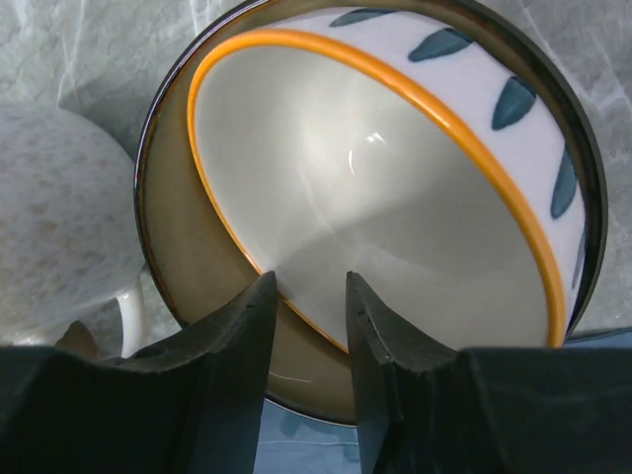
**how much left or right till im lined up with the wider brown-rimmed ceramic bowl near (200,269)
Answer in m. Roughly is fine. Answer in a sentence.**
In the left-right direction, the wider brown-rimmed ceramic bowl is displaced from the claw by 0.04 m left.

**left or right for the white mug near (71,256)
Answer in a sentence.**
Relative to the end effector, the white mug near (71,256) falls on the left.

